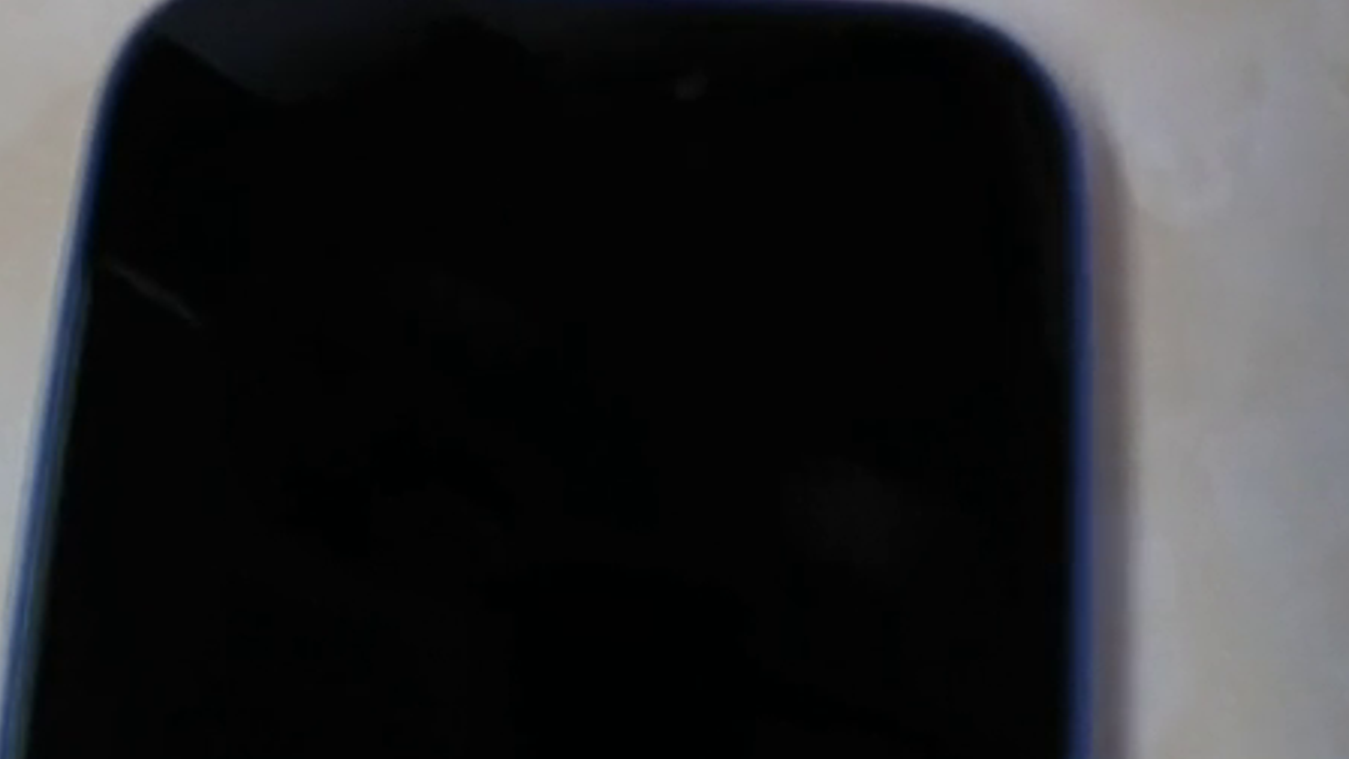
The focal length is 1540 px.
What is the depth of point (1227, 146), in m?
0.118
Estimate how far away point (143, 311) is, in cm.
11.0
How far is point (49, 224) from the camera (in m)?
0.115
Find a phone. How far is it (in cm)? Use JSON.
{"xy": [561, 465], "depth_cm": 10.5}
